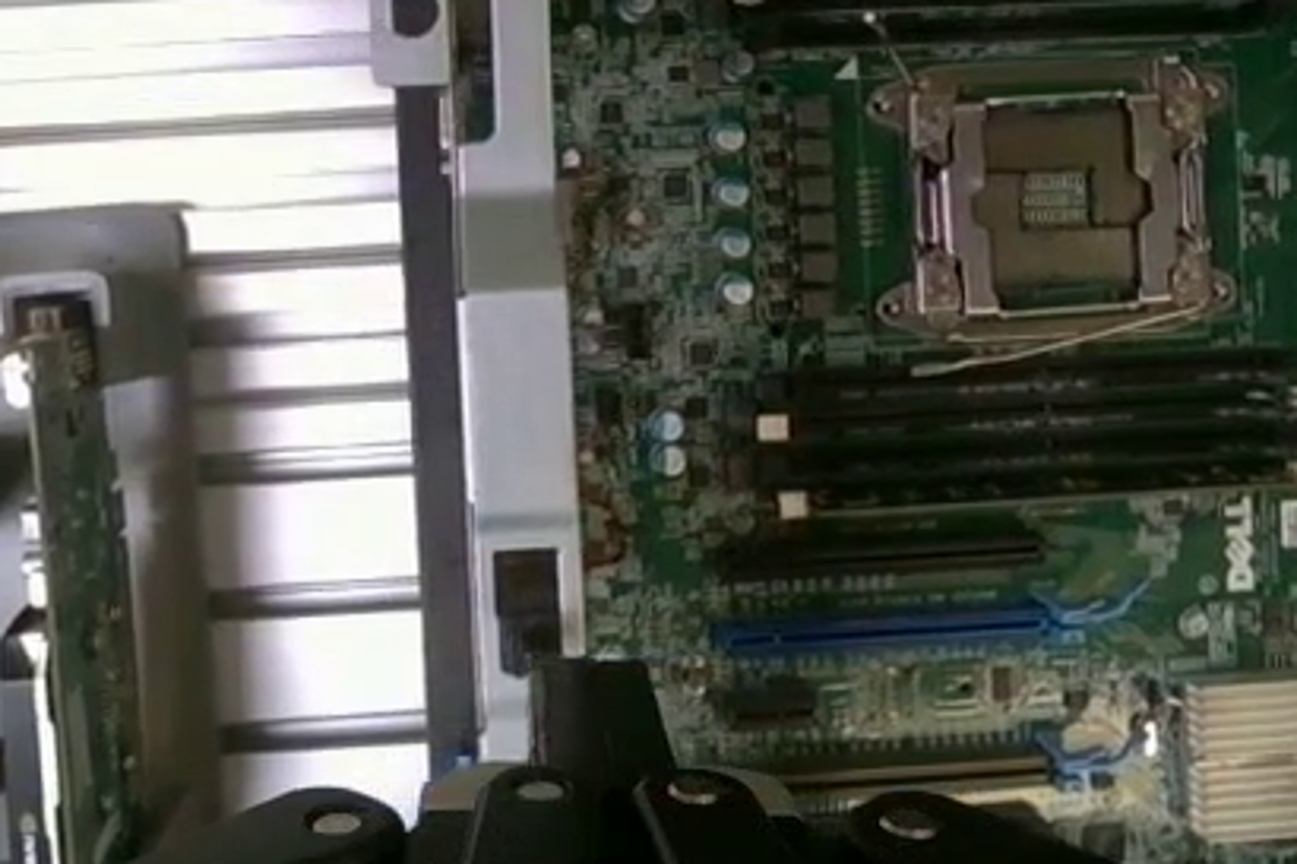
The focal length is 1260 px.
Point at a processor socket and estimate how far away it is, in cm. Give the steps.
Position in the image: (1058, 172)
Endpoints: (915, 205), (1203, 195)
Apparent size = sqrt((1203 - 915)^2 + (205 - 195)^2) = 288 px
Actual size: about 8.0 cm
Distance = focal length * actual size / apparent size = 1260 * 8.0 / 288 = 35.0 cm
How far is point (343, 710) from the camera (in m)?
0.362
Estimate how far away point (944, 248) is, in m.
0.340
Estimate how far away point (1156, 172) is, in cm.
34.0
